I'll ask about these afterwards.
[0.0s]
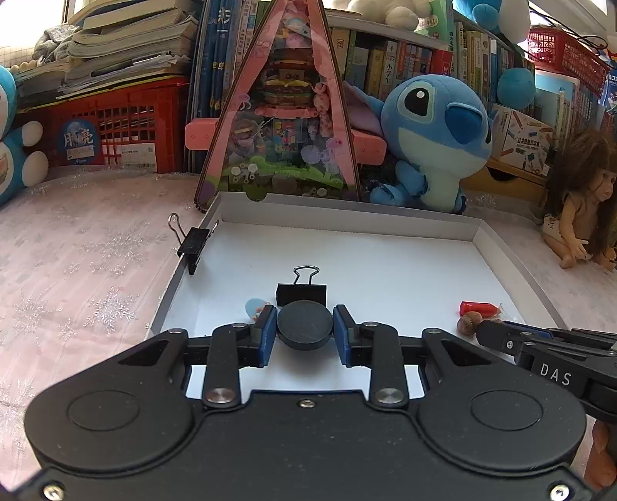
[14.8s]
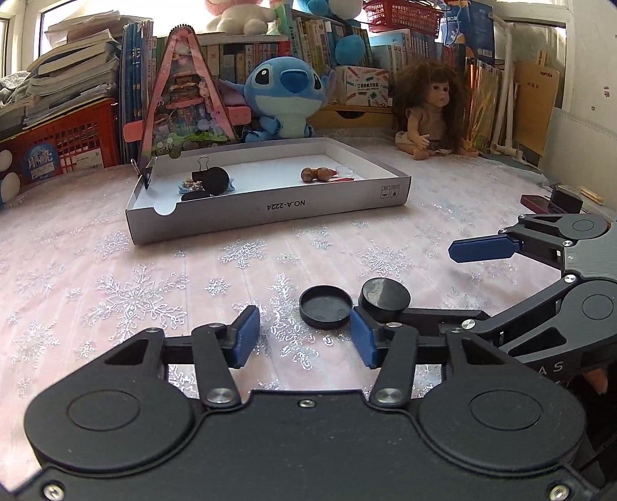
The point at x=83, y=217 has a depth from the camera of 28.2cm.
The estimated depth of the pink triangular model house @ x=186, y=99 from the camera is 40.2cm.
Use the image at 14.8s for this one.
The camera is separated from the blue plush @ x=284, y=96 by 44.1cm.
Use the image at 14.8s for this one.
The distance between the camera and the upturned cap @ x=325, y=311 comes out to 17.2cm.
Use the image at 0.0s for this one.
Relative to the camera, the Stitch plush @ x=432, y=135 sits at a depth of 26.6cm.
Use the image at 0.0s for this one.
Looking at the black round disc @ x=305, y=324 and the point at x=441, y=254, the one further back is the point at x=441, y=254.
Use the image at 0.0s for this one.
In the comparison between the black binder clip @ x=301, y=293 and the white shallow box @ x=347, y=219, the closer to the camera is the black binder clip.
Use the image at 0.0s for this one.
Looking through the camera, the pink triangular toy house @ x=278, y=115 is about 27.3cm away.
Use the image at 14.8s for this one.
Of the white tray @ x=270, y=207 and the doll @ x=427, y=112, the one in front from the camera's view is the white tray.
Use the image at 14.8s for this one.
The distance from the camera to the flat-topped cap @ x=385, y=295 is 17.2cm.
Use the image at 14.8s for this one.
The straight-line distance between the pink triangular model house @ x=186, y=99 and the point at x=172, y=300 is 36.8cm.
